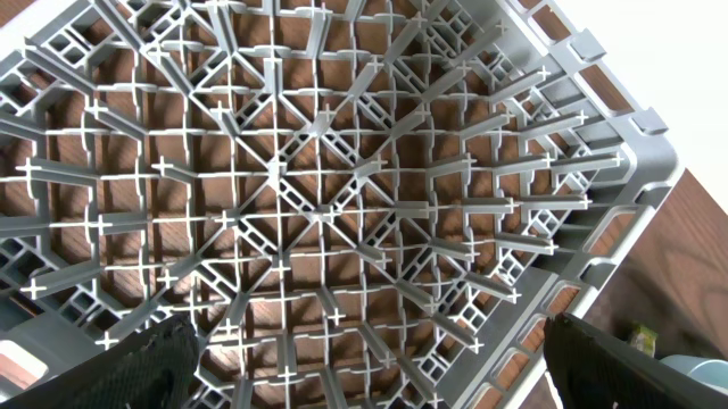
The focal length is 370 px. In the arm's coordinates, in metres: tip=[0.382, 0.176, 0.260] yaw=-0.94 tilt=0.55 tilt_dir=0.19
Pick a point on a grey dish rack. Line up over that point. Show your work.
Grey dish rack: pixel (340, 170)
Going straight down, the gripper lands at: (294, 249)
Gap right in the image: about 0.042 m
Gap up in the image: about 0.076 m
Image right, in the arm's axes = (cos(yaw), sin(yaw)) = (cos(-0.94), sin(-0.94)) = (0.590, -0.808)
Image up, in the arm's axes = (-sin(yaw), cos(yaw)) = (0.808, 0.590)
Move = gap right * image right + gap up * image up = 0.042 * (0.590, -0.808) + 0.076 * (0.808, 0.590) = (0.086, 0.011) m
New position = tip + move = (0.382, 0.176) + (0.086, 0.011) = (0.468, 0.187) m
Distance to move = sqrt(0.086^2 + 0.011^2) = 0.087 m
Lined up before moving (within 0.02 m)? 0.087 >= 0.02, so no
